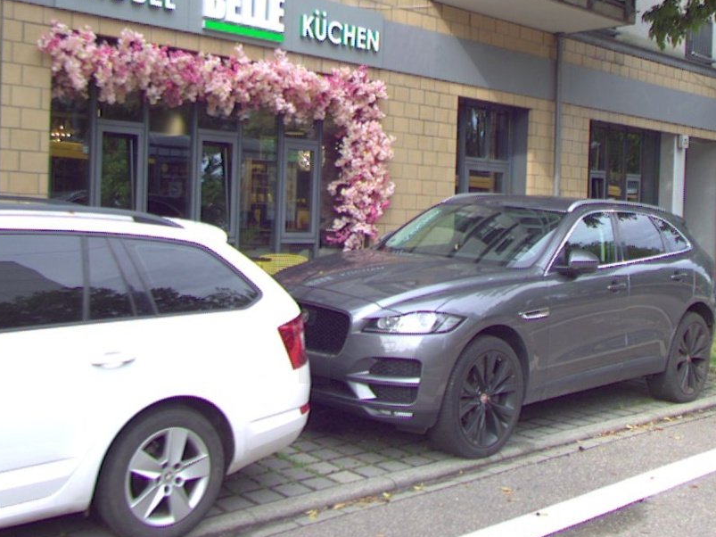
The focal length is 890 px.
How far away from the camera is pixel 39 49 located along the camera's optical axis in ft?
27.5

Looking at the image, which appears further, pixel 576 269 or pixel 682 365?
pixel 682 365

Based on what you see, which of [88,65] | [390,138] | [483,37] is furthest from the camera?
[483,37]

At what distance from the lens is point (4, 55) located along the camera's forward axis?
26.9 ft

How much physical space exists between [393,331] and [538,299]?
1.09 m

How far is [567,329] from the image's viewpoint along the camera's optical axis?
6.28 metres

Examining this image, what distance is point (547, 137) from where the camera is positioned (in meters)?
14.2

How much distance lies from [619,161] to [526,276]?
11883 mm

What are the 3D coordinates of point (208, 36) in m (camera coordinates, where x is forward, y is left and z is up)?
(9.71, 1.68, 2.50)

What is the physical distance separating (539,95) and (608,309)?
7918mm

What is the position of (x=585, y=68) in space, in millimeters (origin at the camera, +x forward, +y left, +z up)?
(14711, -3764, 3204)

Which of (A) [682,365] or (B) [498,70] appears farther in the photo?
(B) [498,70]

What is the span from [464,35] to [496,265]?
7299 mm

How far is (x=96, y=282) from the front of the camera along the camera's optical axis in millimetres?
4222

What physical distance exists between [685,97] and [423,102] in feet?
23.9

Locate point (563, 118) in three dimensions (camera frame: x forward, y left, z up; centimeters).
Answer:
(1446, -334, 236)

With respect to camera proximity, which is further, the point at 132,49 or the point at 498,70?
the point at 498,70

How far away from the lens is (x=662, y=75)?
16.4 meters

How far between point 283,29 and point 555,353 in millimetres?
5790

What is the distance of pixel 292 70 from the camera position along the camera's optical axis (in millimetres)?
10505

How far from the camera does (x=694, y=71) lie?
17.2 m

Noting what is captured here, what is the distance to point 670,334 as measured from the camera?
24.0ft

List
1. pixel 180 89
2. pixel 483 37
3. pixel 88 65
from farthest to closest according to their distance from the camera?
pixel 483 37 → pixel 180 89 → pixel 88 65
